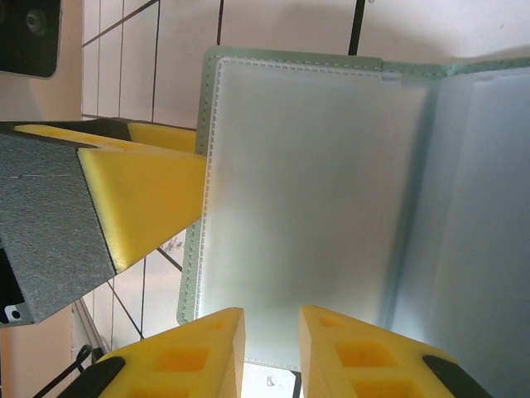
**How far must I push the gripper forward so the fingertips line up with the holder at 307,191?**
0.9 in.

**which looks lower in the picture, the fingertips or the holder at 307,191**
The fingertips.

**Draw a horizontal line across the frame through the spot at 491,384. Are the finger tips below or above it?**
Above.

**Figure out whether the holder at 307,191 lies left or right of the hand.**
Right.

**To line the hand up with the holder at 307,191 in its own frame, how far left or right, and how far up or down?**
Right by 0.4 in / up by 1.2 in.

